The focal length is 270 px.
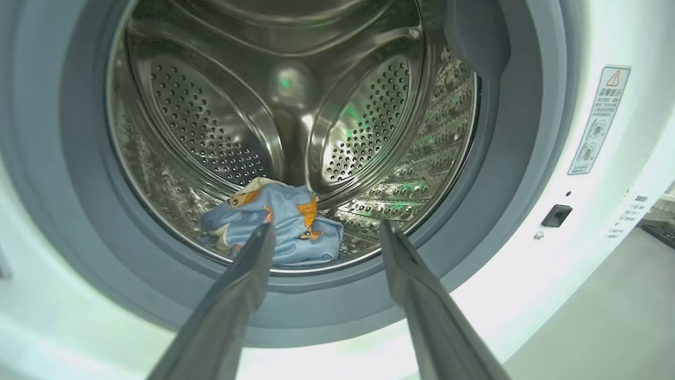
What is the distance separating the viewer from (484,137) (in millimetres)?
237

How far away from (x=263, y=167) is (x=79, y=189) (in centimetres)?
37.6

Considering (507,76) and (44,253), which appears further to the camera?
(507,76)

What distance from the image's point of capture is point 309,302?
10.52 inches

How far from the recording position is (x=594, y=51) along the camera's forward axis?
149 millimetres

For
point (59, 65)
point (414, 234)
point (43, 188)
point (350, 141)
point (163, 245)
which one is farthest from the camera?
point (350, 141)

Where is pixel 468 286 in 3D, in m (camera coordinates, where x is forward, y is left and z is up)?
(0.262, -0.128, -0.094)

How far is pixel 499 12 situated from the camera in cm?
15.4

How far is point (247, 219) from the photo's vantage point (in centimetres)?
31.3

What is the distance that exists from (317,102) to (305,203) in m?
0.20

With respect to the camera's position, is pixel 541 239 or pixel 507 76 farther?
pixel 541 239

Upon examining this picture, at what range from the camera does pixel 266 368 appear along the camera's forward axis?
25.2 cm

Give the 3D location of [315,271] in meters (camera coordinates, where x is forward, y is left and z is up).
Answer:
(0.312, 0.025, -0.094)

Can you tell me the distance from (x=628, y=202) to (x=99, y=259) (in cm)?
39.2

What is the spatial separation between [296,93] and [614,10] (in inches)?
14.84

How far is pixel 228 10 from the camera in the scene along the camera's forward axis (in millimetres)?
338

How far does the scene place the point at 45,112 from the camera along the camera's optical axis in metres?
0.10

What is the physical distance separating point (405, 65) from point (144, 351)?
1.633 ft

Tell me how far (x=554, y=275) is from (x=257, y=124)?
17.72 inches

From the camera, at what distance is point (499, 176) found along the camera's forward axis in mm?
221

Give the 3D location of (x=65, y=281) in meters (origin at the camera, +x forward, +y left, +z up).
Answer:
(0.150, 0.161, -0.054)

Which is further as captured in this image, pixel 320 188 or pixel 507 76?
pixel 320 188

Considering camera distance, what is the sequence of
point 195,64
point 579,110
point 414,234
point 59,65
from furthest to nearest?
point 195,64 → point 414,234 → point 579,110 → point 59,65
